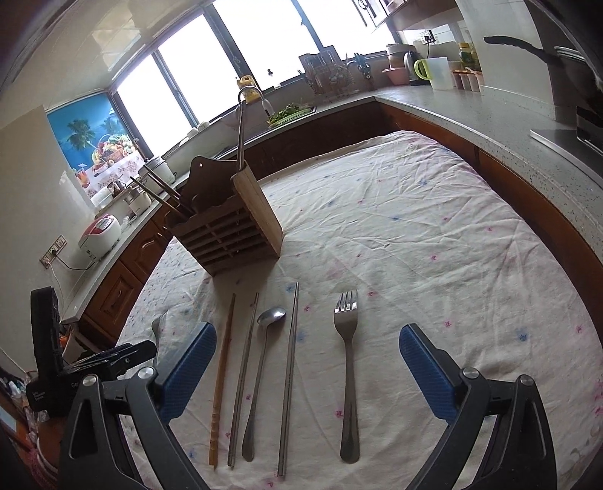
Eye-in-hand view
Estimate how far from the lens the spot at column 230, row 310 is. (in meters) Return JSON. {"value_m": 0.306}
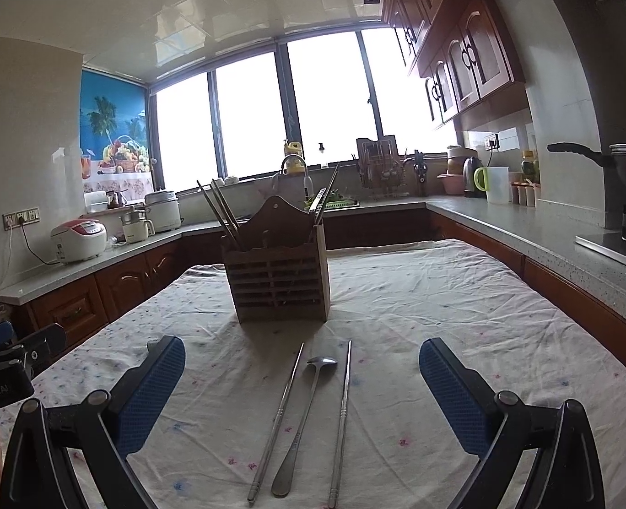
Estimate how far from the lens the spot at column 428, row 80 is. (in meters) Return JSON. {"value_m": 1.588}
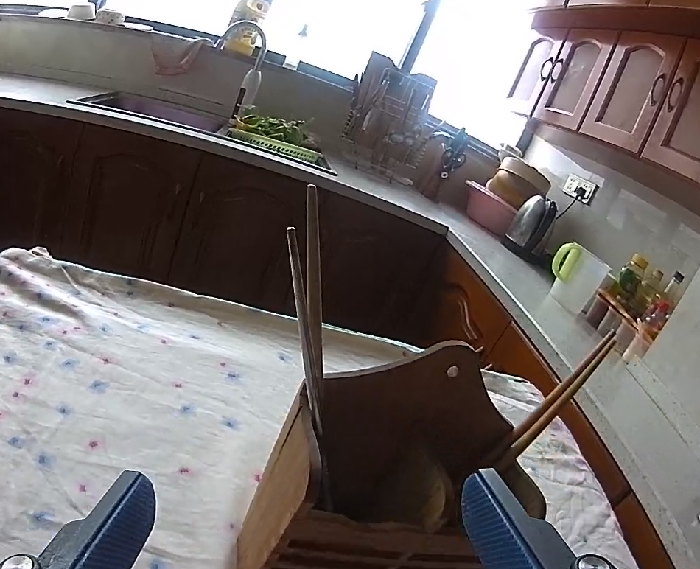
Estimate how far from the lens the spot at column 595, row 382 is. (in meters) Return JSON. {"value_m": 0.719}
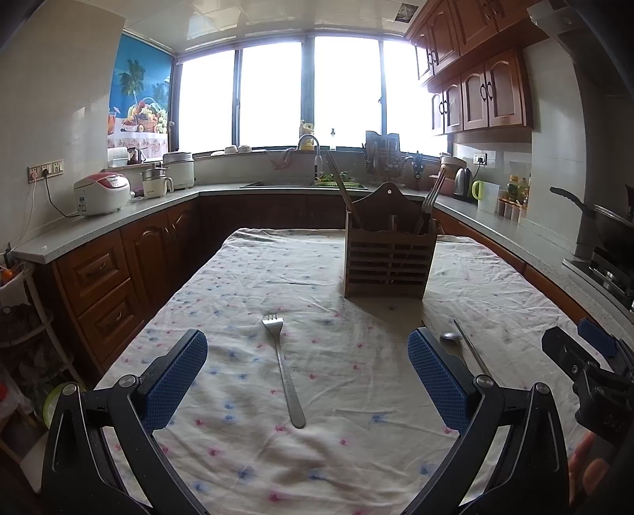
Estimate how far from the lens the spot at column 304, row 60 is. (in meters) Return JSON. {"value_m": 1.653}
